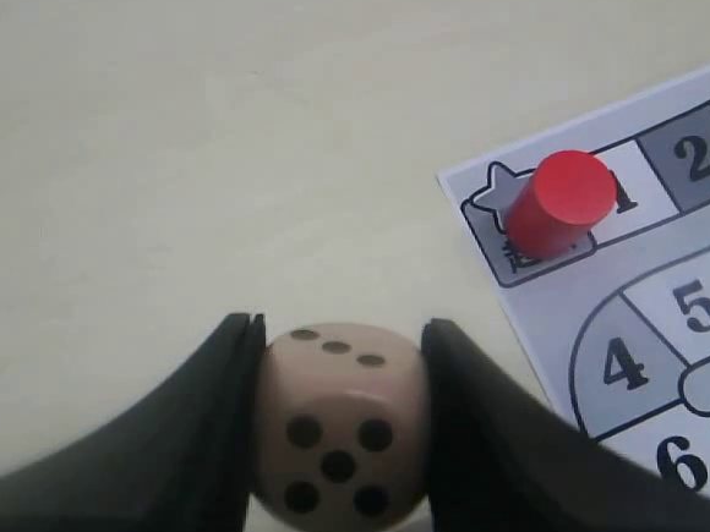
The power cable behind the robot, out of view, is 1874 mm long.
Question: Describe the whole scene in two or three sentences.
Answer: A dark gripper at the bottom of the view holds a light-coloured die with dark pips. To the right, a grey and white board printed with numbers lies on a pale, plain surface. A red cylindrical piece stands on the board's corner space, beside a printed star.

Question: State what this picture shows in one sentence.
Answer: A gripper holds a spotted die near a printed number board with a red cylindrical piece on it.

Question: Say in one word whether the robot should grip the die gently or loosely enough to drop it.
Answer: Gently

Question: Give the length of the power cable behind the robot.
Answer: 1874 mm

Question: Pixel (484,292) and the die at (340,433): distance?
Answer: 20 centimeters.

Question: the die at (340,433) or pixel (703,61) nearer to camera
Answer: The die at (340,433).

